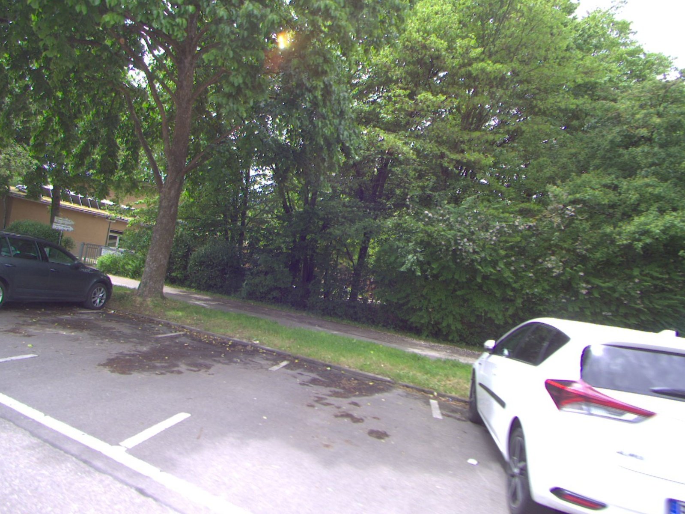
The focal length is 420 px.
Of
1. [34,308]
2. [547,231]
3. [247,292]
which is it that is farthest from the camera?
[247,292]

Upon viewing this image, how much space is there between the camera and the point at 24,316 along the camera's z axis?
297 inches

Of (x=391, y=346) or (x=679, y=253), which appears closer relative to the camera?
(x=391, y=346)

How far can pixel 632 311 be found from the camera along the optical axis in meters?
10.7

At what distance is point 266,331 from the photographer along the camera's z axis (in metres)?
9.38

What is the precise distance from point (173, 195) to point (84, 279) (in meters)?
3.09

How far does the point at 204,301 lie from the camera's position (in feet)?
46.2

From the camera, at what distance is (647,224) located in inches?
400

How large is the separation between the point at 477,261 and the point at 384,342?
339 cm

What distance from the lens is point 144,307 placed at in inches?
406

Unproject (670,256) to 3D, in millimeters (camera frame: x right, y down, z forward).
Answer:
(8112, 0, 11002)

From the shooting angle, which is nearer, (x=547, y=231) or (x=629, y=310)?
(x=629, y=310)

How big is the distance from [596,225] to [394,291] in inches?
236

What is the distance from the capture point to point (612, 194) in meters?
10.7

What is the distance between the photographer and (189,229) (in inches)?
882

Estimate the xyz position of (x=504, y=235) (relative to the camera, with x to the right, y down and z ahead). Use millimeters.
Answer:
(4483, -573, 12042)

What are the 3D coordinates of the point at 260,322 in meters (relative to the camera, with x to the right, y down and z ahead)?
(-2.08, 1.59, 10.47)

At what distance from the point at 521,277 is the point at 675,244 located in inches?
137

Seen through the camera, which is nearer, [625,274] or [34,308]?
[34,308]

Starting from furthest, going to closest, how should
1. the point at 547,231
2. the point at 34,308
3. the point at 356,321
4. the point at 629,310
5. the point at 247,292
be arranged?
the point at 247,292 > the point at 356,321 > the point at 547,231 > the point at 629,310 > the point at 34,308

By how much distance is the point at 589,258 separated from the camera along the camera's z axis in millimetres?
11951

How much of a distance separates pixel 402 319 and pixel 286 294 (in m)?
5.39

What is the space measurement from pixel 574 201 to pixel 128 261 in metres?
18.0
